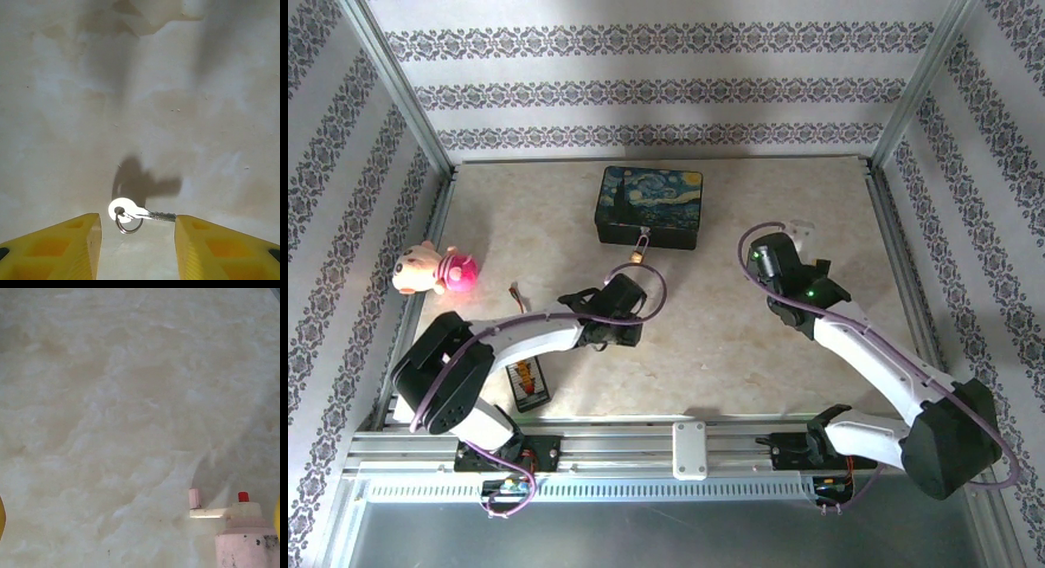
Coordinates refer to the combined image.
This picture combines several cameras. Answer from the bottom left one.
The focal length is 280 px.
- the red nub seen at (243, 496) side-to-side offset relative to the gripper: Right 9.2 centimeters.
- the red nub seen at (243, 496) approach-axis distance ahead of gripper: 11.0 centimeters.
